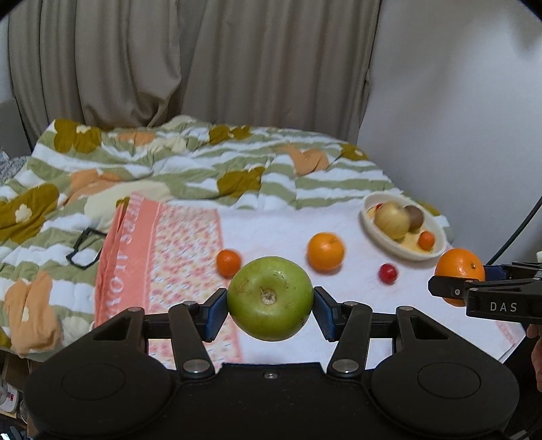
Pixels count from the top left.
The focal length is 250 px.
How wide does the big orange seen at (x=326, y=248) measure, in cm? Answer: 5.5
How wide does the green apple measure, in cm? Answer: 4.7
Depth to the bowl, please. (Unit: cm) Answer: 51.6
